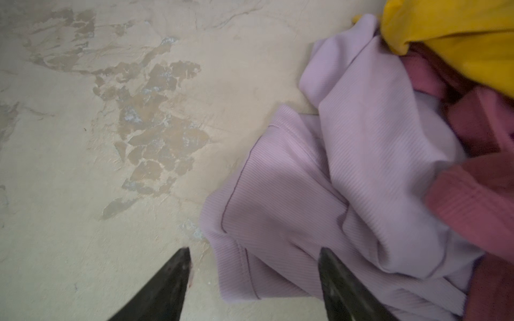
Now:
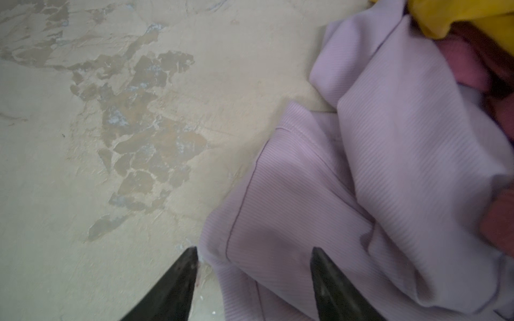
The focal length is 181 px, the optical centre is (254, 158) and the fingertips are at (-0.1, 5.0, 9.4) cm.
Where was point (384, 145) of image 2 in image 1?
[352, 137]
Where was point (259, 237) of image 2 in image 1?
[249, 212]
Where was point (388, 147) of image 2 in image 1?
[355, 139]
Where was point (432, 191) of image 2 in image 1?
[389, 174]
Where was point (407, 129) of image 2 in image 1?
[373, 125]
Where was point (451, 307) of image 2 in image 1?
[408, 273]
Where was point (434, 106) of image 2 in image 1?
[394, 108]
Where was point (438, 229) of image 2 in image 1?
[394, 205]
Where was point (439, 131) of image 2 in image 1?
[397, 128]
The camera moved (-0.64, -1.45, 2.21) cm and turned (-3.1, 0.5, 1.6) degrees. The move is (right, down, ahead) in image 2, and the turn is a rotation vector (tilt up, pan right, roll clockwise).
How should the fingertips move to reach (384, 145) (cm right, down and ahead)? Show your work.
Same point in image 1: (352, 137)
Lens distortion: small
With the camera's turn undone = (352, 137) rotated by (3.1, -0.5, -1.6) degrees = (350, 124)
Parallax in x = 350 - 384 = -34 px
Pixels from centre = 350 - 254 = 96 px
Depth = (focal length × move right - pixels from centre × move ahead) / parallax = (181 × (-0.64) - 96 × 2.21) / (-34) = (-115.84 - 212.16) / (-34) = -328 / (-34) = 9.6 cm
Right of the camera = (x - centre x) × depth / focal length = (384 - 254) × 9.6 / 181 = 6.9 cm
Down from the camera = (y - centre y) × depth / focal length = (145 - 158) × 9.6 / 181 = -0.7 cm
From the fingertips = (right, down, depth) - fingertips = (6.9, -0.7, 9.6) - (-0.1, 5.0, 9.4) = (7.0, -5.7, 0.2) cm
Would closing now pinch that exact spot? no
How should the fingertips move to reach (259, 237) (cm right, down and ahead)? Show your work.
Same point in image 1: (249, 212)
Lens distortion: small
With the camera's turn undone = (249, 212) rotated by (3.1, -0.5, -1.6) degrees = (249, 202)
Parallax in y = 202 - 237 = -35 px
Pixels from centre = 202 - 158 = 44 px
Depth = (focal length × move down - pixels from centre × move ahead) / parallax = (181 × (-1.45) - 44 × 2.21) / (-35) = (-262.45 - 97.24) / (-35) = -359.69 / (-35) = 10.3 cm
Right of the camera ≈ 0.3 cm
Down from the camera ≈ 4.2 cm
From the fingertips = (right, down, depth) - fingertips = (0.3, 4.2, 10.3) - (-0.1, 5.0, 9.4) = (0.4, -0.8, 0.9) cm
Would closing now pinch that exact spot? maybe
